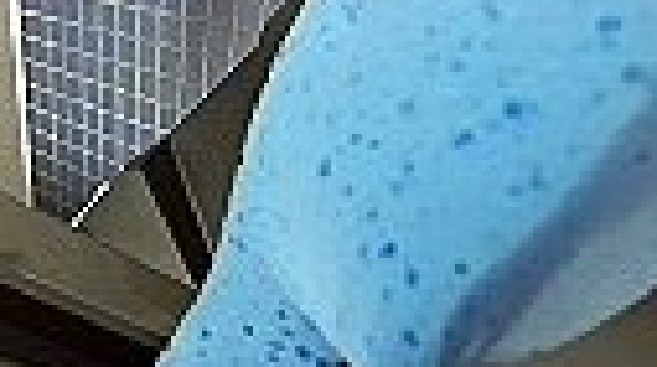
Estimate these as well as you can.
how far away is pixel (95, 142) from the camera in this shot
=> 35.6 in or so.
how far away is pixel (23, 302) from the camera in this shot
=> 9.0 in or so.
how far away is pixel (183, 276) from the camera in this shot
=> 18.1 in or so.
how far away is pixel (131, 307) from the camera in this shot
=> 9.4 in or so.
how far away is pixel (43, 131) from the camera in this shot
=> 38.9 in or so.
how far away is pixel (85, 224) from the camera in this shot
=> 20.9 in or so.
